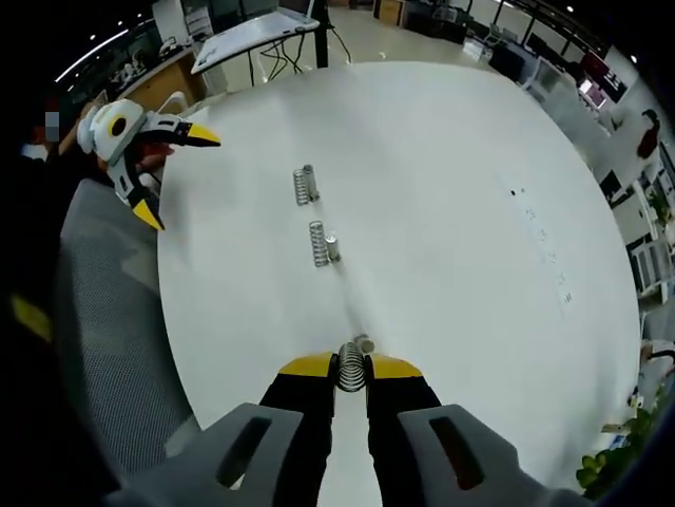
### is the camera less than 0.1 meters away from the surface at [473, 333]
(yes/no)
no

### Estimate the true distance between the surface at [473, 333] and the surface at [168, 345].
Around 414 millimeters, point to point.

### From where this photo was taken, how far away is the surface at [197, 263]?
Approximately 254 millimeters.

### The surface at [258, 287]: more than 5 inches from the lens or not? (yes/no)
yes

